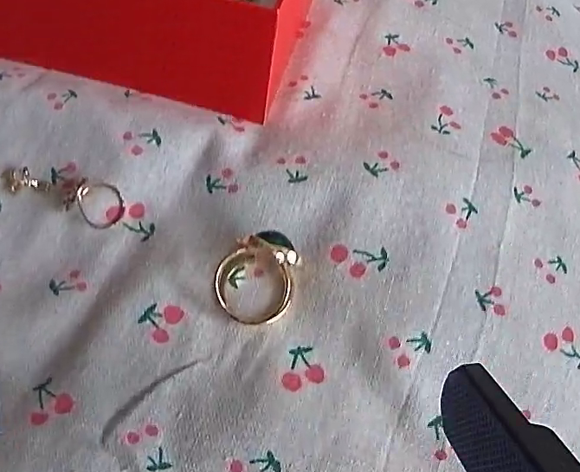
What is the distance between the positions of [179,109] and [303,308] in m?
0.090

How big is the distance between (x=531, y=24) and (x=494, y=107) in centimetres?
7.1

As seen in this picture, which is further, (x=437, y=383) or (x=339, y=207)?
(x=339, y=207)

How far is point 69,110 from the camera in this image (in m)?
0.188

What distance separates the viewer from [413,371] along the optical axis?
0.158 m

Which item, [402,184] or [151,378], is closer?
[151,378]

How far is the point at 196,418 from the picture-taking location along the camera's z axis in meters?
0.143

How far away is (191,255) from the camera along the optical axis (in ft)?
0.559

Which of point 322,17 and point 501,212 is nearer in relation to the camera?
point 501,212

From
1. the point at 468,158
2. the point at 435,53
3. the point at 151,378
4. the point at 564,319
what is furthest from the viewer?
the point at 435,53

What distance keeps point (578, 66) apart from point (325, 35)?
132 millimetres

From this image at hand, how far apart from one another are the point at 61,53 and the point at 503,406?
0.194 m

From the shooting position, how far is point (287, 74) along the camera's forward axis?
214 mm

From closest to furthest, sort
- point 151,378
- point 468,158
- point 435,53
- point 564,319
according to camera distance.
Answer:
point 151,378, point 564,319, point 468,158, point 435,53

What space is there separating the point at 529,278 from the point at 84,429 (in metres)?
0.152

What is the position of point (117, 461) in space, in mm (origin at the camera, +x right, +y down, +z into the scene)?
(-46, 62, 132)

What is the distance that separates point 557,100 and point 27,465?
254 millimetres

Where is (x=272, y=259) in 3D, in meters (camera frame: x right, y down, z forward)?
(-0.005, 0.007, 0.159)

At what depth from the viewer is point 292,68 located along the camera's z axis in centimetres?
21.6

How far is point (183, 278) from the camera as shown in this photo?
16.6 cm

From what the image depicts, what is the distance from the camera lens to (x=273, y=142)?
0.194m

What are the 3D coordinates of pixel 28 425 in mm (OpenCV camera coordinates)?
(-74, 56, 133)

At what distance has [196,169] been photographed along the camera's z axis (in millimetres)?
185
